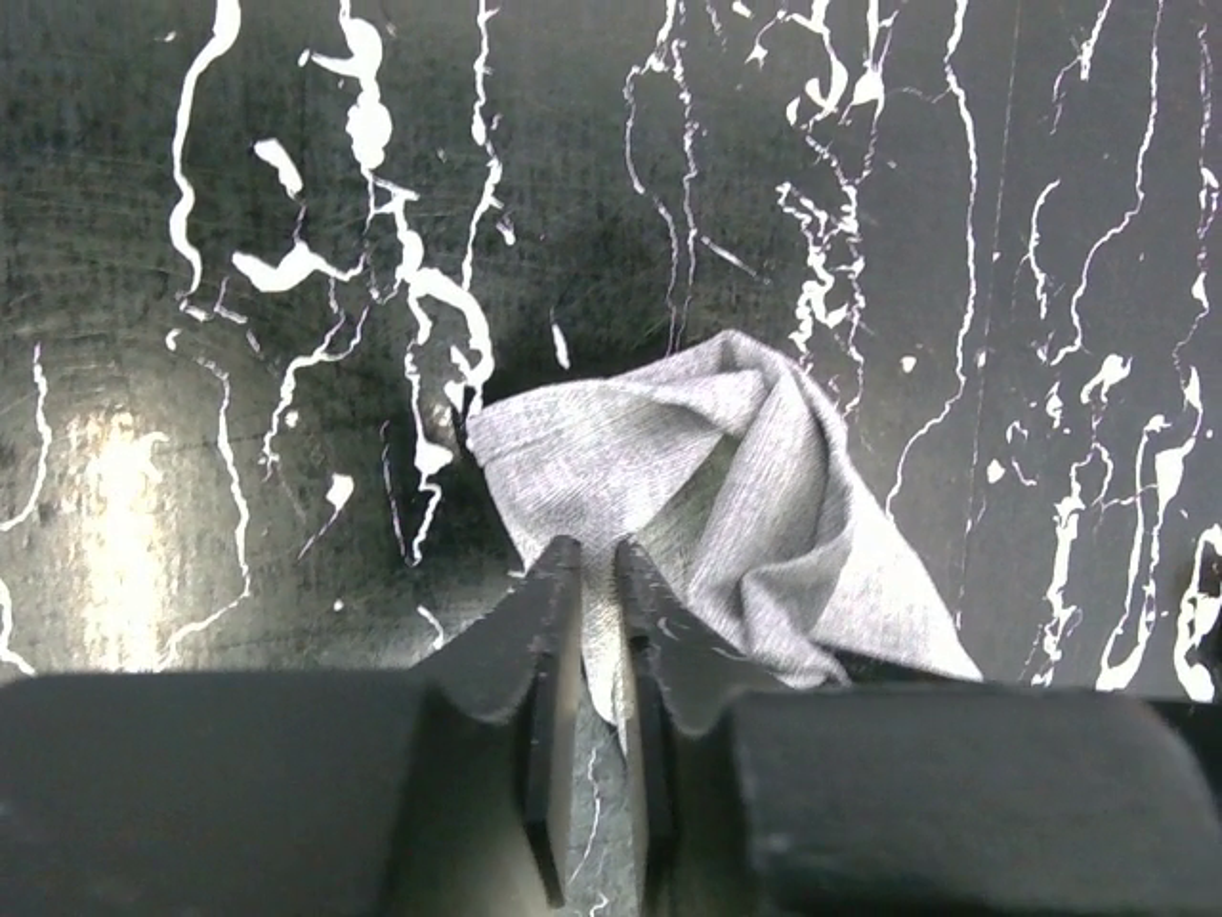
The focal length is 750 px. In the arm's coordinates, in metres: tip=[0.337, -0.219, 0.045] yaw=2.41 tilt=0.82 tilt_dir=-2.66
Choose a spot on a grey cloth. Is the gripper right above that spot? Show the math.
Grey cloth: pixel (707, 453)
Where the gripper would land: (596, 557)
Gap right in the picture ≈ 0.025 m
Gap up in the picture ≈ 0.020 m
Picture right, in the arm's axes = (cos(yaw), sin(yaw)) = (cos(2.41), sin(2.41)) = (-0.744, 0.668)
Picture up, in the arm's axes = (-sin(yaw), cos(yaw)) = (-0.668, -0.744)
Move = gap right × picture right + gap up × picture up = 0.025 × (-0.744, 0.668) + 0.020 × (-0.668, -0.744) = (-0.032, 0.002) m
Goal = tip + move = (0.337, -0.219) + (-0.032, 0.002) = (0.305, -0.217) m
Length of the move = √((-0.032)² + 0.002²) = 0.032 m
Lined up (within 0.02 m)? 0.032 ≥ 0.02, so no
